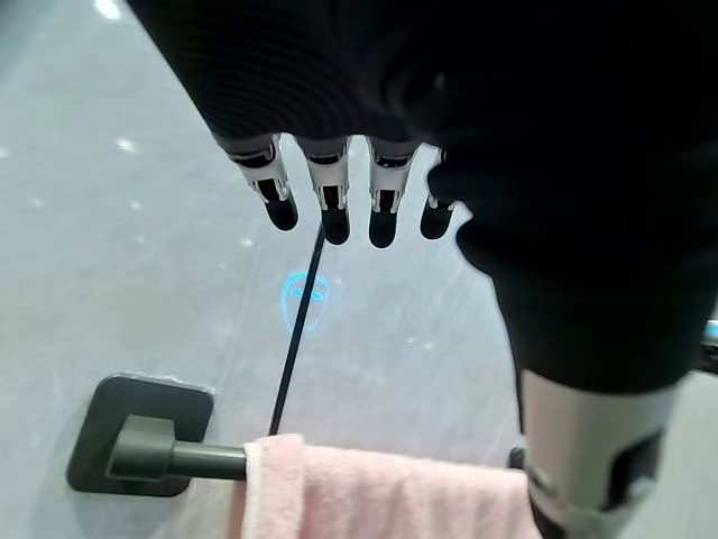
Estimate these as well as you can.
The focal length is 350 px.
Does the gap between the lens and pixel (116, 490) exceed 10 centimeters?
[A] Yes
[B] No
A
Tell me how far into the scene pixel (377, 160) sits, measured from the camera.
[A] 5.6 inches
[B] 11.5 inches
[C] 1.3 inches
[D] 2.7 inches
A
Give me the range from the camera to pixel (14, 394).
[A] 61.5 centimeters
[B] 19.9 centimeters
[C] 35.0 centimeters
B
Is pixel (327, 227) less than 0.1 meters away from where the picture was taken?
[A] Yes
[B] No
B
